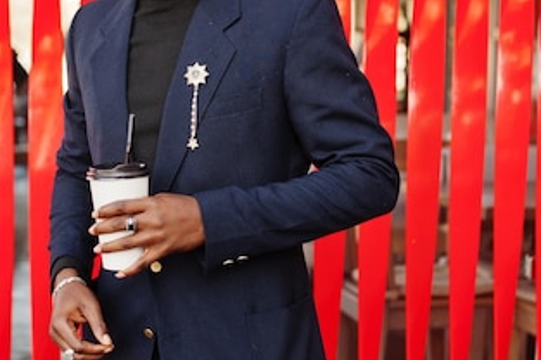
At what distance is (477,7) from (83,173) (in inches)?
48.9

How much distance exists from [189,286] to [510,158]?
1.32 meters

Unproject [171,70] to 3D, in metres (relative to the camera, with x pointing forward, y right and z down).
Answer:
(1.58, -0.16, -0.18)

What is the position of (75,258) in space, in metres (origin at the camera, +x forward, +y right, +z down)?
(1.68, -0.34, 0.14)

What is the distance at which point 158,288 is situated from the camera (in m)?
1.57

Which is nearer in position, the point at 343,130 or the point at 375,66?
the point at 343,130

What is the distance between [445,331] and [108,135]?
3137 millimetres

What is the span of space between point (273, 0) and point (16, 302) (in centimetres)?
549

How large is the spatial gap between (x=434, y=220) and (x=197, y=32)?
1.23 meters

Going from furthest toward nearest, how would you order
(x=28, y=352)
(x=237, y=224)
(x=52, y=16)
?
(x=28, y=352) → (x=52, y=16) → (x=237, y=224)

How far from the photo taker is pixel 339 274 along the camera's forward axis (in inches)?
101

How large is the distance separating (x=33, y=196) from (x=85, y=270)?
2.66 feet

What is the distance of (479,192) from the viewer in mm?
2578

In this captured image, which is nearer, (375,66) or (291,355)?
(291,355)

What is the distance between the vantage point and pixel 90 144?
167 cm

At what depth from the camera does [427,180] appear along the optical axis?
2601 millimetres

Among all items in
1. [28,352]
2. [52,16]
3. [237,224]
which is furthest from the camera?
[28,352]

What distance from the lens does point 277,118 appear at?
1.55 m

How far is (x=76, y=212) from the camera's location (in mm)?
1751

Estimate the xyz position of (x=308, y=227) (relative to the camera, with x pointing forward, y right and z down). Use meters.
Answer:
(1.48, 0.06, 0.07)

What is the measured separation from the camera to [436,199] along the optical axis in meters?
2.58

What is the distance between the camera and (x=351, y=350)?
4757 millimetres

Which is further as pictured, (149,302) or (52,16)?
(52,16)
